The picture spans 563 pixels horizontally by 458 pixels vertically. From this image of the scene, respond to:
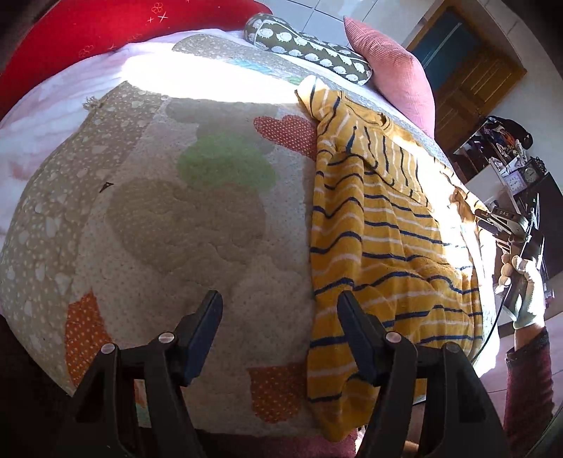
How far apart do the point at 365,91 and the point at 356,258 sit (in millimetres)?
648

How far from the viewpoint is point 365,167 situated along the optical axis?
10.17 inches

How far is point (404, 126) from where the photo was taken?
50.2cm

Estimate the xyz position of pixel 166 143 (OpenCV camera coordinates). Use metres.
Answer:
(-0.108, -0.090, 0.173)

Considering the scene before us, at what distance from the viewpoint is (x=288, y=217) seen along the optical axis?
18.5 cm

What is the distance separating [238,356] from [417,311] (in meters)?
0.154

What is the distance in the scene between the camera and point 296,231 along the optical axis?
0.180 metres

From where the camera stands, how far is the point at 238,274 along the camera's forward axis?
0.458 feet

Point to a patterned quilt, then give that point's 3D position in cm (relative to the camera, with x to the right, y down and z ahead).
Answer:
(183, 197), at (-7.4, -3.1, 15.3)

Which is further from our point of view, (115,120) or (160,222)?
(115,120)

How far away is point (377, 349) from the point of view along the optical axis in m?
0.066

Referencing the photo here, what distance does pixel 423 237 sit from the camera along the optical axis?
247mm

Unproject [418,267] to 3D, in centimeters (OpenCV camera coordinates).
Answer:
(15.1, 3.2, 20.0)

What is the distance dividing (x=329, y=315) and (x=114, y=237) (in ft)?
0.507

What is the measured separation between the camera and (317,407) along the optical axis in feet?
0.377

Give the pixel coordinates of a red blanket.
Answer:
(88, 31)

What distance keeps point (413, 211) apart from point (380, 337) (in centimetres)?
25.4

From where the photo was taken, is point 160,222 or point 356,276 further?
point 356,276
